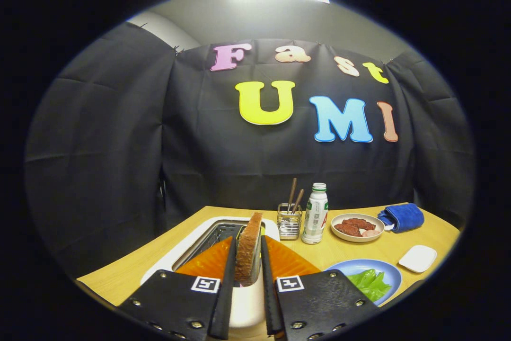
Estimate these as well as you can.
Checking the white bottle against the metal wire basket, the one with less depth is the white bottle.
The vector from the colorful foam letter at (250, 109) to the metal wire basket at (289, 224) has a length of 66.1 cm.
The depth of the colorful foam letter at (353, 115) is 68.2 cm.
